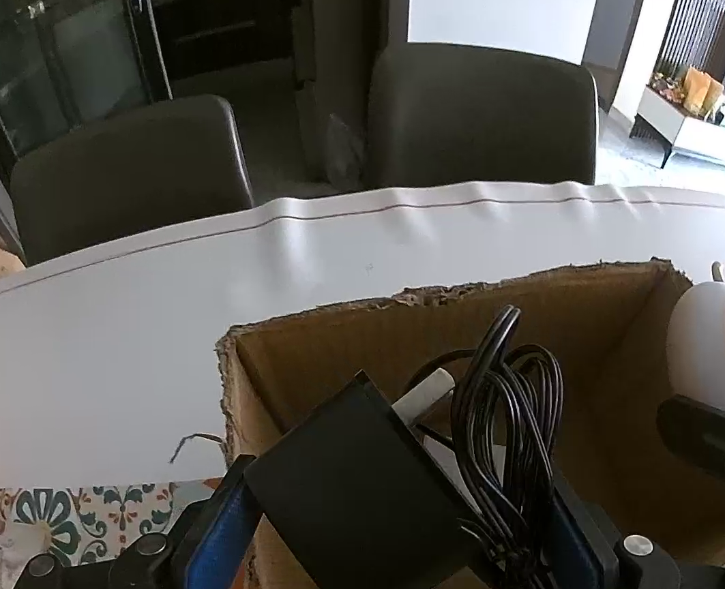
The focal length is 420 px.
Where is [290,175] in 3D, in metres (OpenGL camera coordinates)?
(-0.309, 0.516, -1.742)

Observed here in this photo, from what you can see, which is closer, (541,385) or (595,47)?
(541,385)

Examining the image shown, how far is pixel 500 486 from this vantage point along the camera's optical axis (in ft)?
0.290

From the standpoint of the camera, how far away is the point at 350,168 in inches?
61.34

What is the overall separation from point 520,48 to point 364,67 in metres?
0.520

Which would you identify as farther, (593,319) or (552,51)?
(552,51)

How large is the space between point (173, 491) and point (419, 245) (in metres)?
0.313

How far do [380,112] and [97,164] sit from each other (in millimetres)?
397

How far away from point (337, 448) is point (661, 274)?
0.199 m

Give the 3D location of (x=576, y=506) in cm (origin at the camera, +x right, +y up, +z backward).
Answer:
(4.8, -4.7, -7.7)

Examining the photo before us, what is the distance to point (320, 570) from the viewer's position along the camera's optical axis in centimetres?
8.2

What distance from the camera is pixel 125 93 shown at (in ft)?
3.589

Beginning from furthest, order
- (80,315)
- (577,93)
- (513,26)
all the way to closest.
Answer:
(513,26) → (577,93) → (80,315)

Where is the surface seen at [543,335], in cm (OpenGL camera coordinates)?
(9.7, -2.0, -21.1)

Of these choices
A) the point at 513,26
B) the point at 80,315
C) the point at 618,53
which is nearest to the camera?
the point at 80,315

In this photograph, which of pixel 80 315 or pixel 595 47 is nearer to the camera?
pixel 80 315

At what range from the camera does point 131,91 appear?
1.098 meters

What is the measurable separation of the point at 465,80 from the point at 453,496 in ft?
2.023

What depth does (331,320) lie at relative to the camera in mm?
168

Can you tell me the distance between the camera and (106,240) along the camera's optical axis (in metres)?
0.478

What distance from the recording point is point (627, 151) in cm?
203.2

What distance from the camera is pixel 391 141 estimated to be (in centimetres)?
60.1

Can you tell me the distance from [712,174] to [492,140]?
2.493 metres
